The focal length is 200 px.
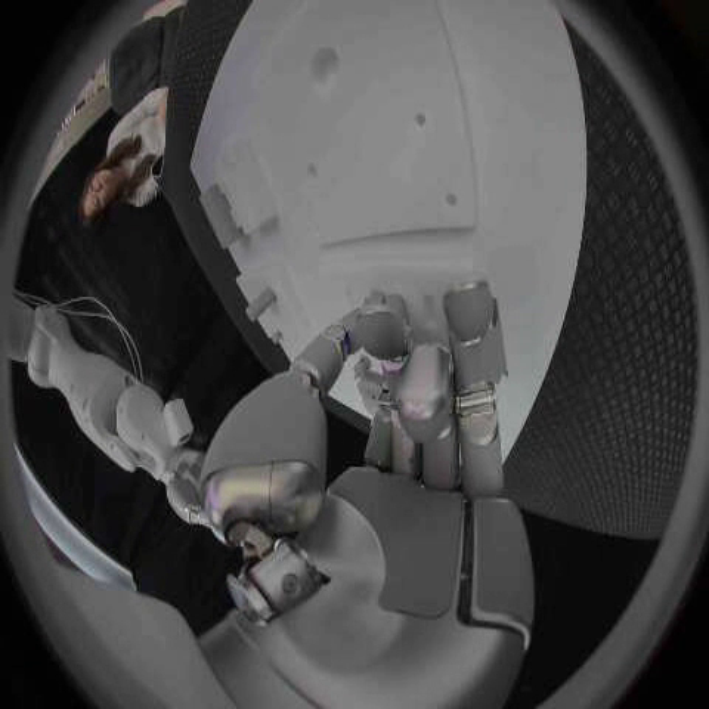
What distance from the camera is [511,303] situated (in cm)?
8.5

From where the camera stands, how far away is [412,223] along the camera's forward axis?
0.291 feet

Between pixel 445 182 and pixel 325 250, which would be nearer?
pixel 445 182

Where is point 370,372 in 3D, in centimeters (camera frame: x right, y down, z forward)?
(1.5, 1.6, 21.7)

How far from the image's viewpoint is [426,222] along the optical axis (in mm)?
84

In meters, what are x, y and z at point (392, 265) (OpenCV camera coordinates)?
(0.021, -0.041, 0.110)

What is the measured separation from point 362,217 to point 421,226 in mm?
35

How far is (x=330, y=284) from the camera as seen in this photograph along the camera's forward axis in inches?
6.61

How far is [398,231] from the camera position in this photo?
96 mm

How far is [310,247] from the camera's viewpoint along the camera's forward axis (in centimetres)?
15.4

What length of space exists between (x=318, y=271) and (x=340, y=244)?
37 mm

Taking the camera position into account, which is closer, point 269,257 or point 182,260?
point 269,257

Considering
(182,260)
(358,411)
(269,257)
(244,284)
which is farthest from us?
(182,260)

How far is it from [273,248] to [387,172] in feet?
0.488

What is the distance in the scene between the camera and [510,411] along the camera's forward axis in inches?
4.84

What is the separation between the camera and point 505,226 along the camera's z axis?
6.7cm

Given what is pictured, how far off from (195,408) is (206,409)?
8.3 centimetres

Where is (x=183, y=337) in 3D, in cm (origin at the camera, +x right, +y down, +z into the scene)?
(-99.1, -7.9, 90.0)

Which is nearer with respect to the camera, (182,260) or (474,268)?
(474,268)

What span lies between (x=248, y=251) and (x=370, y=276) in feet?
0.628

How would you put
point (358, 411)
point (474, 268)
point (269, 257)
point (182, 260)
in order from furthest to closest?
point (182, 260), point (358, 411), point (269, 257), point (474, 268)

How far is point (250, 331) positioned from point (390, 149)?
54.7 centimetres

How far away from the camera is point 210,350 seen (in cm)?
106.4
